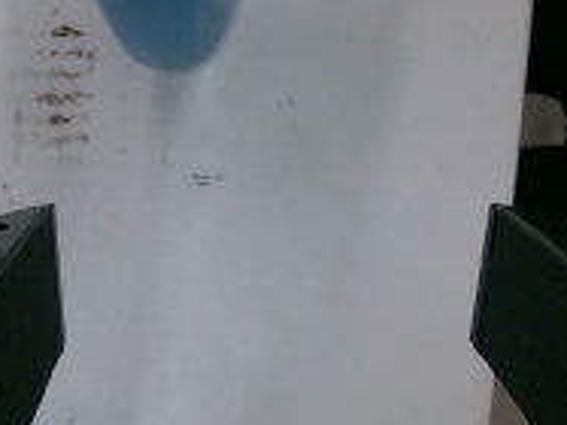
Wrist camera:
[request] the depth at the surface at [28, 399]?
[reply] 9.0 cm.
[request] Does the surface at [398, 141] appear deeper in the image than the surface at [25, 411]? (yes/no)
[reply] Yes.
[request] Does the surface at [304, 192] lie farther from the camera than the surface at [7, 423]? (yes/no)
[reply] Yes.
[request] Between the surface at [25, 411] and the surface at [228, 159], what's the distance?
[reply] 26.2 cm.
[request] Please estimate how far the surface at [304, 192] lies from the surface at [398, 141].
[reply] 5.6 cm.
